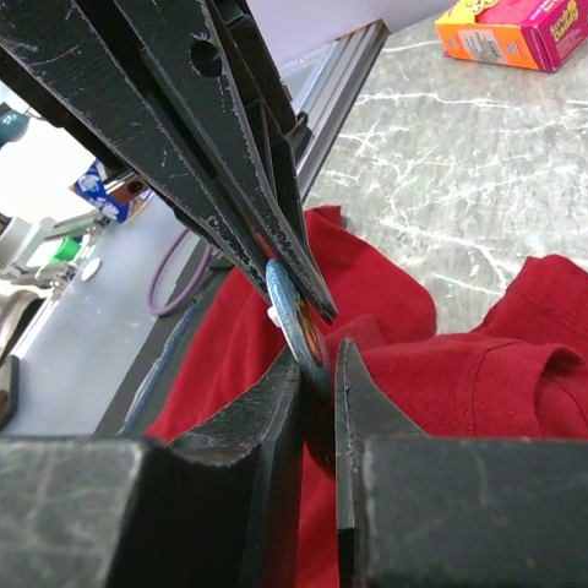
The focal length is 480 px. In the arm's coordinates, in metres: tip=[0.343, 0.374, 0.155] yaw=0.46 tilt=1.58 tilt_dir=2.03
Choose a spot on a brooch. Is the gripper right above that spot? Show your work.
Brooch: pixel (295, 321)
Where the gripper would land: (486, 480)
Gap right in the image ≈ 0.008 m (as if seen from straight overhead; perspective puts the point's pixel left of the landing spot)
Gap up in the image ≈ -0.006 m (as if seen from straight overhead; perspective puts the point's pixel above the landing spot)
Image right, in the arm's axes = (cos(yaw), sin(yaw)) = (cos(0.46), sin(0.46)) = (0.896, 0.444)
Image up, in the arm's axes = (-sin(yaw), cos(yaw)) = (-0.444, 0.896)
Move = gap right · image right + gap up · image up = 0.008 · (0.896, 0.444) + (-0.006) · (-0.444, 0.896) = (0.010, -0.002) m
New position = tip + move = (0.343, 0.374) + (0.010, -0.002) = (0.353, 0.372) m
Length of the move = √(0.010² + (-0.002)²) = 0.010 m
Lined up (within 0.02 m)? 0.010 < 0.02, so yes
